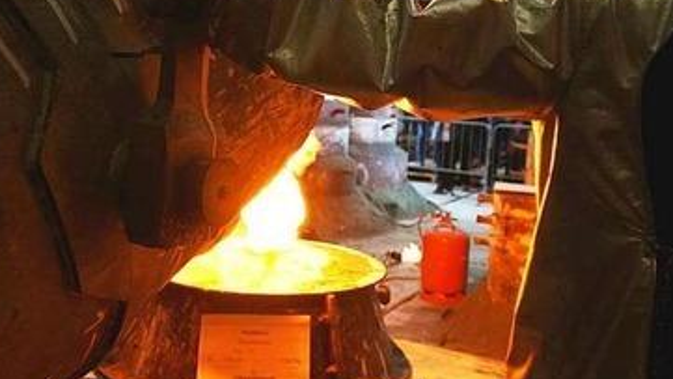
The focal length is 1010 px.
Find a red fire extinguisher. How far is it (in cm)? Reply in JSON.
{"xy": [444, 260], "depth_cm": 484.4}
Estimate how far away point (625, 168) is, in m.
1.63
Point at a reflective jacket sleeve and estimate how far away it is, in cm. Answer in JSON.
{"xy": [411, 40], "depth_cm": 156.2}
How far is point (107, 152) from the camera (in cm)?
142.5
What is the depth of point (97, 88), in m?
1.42
